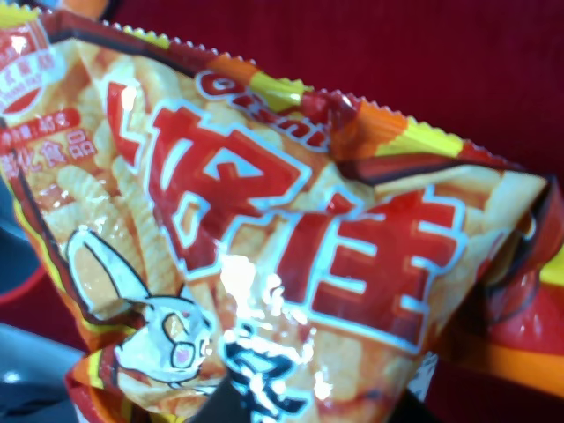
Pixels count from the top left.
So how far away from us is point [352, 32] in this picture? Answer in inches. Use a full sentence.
Along the camera's viewing axis, point [352, 32] is 10 inches out.
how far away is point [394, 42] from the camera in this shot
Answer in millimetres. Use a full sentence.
Along the camera's viewing axis, point [394, 42] is 243 millimetres out.
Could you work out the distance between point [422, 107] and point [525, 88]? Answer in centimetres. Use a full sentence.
The straight-line distance between point [422, 107] and point [525, 88] is 4 centimetres.
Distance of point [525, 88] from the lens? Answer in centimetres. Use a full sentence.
From where the picture was taken, point [525, 88] is about 23 centimetres away.
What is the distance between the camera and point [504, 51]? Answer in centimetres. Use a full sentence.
Point [504, 51] lies at roughly 23 centimetres from the camera.
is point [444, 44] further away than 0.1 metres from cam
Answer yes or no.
yes
